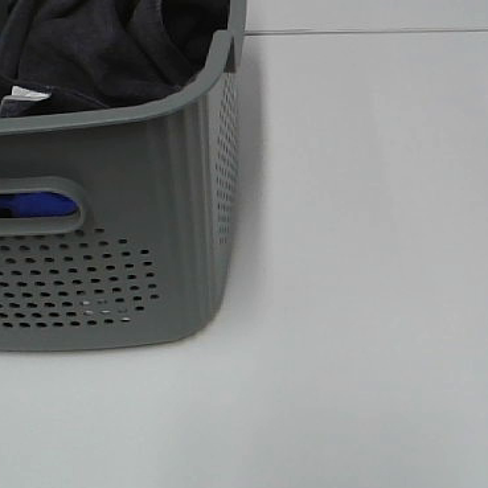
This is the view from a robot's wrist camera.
Q1. would 16cm of forward travel leave the gripper short of the grey perforated basket @ x=54, y=251
A1. yep

Q2. Is the grey perforated basket @ x=54, y=251 to the gripper's left or to its right?
A2. left

